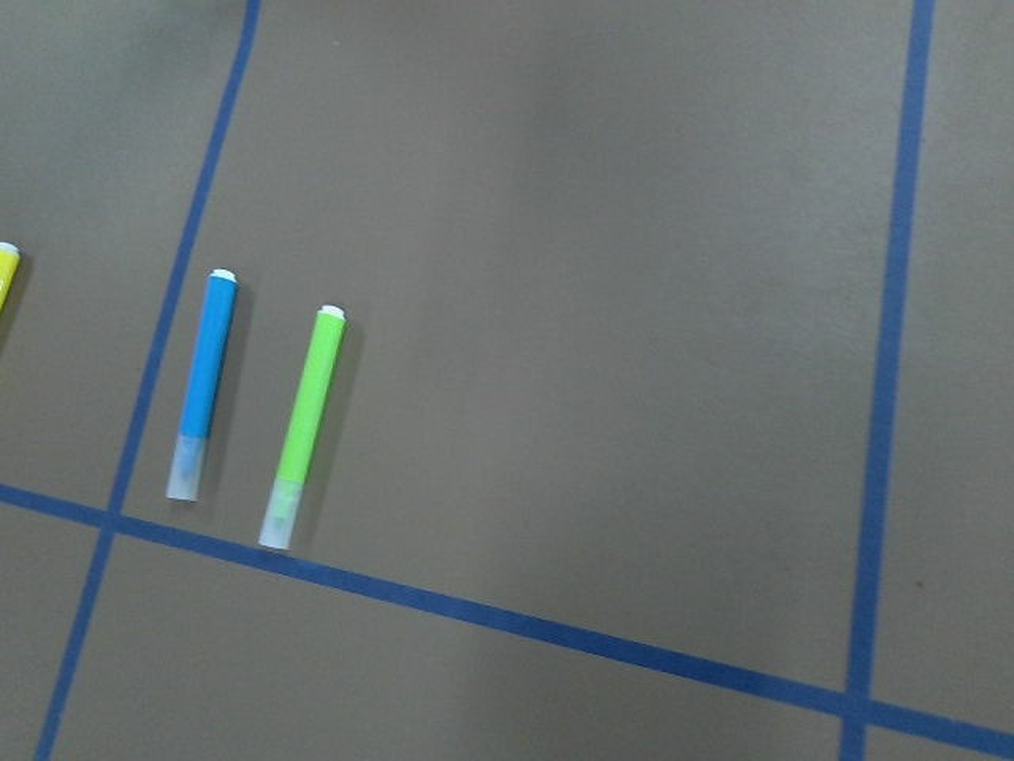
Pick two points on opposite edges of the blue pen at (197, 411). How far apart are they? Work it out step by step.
Actual size ≈ 13.3 cm
Endpoints: (180, 498), (225, 270)
Apparent size = √((225 - 180)² + (498 - 270)²) = 232 px
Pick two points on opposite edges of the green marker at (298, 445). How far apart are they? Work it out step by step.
Actual size ≈ 13.3 cm
Endpoints: (272, 548), (335, 307)
Apparent size = √((335 - 272)² + (548 - 307)²) = 249 px
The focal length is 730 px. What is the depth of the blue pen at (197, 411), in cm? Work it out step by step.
Distance = focal length × actual size / apparent size = 730 × 13.3 / 232 = 41.8 cm
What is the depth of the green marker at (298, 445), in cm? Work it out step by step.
Distance = focal length × actual size / apparent size = 730 × 13.3 / 249 = 39.0 cm
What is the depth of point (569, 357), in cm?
38.3
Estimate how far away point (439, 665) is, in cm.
35.9
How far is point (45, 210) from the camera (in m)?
0.485
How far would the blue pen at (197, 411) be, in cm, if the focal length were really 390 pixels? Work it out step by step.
Distance = focal length × actual size / apparent size = 390 × 13.3 / 232 = 22.4 cm
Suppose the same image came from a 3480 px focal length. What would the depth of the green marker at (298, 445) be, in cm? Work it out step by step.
Distance = focal length × actual size / apparent size = 3480 × 13.3 / 249 = 185.9 cm
